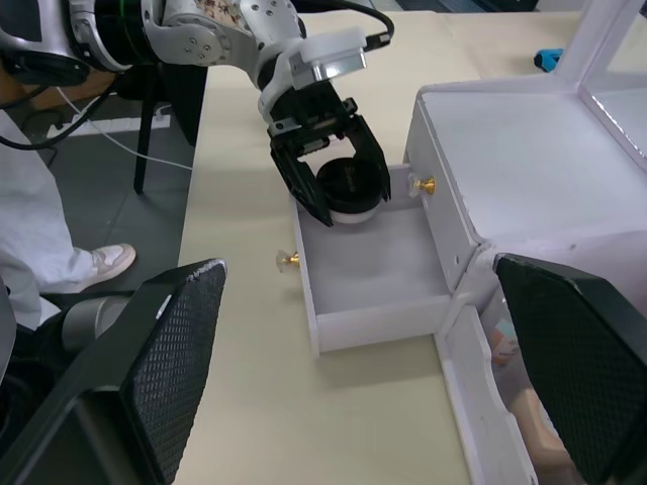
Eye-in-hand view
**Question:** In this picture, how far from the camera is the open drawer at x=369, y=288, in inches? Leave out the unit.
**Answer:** 13.2

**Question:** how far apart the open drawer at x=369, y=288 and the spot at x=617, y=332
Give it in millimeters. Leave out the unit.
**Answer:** 274

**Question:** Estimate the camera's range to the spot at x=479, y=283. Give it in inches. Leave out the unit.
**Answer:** 9.6

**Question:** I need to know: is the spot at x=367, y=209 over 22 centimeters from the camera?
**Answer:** Yes

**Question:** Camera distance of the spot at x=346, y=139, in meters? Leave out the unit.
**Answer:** 0.461

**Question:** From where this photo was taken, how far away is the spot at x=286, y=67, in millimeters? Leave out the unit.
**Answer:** 268

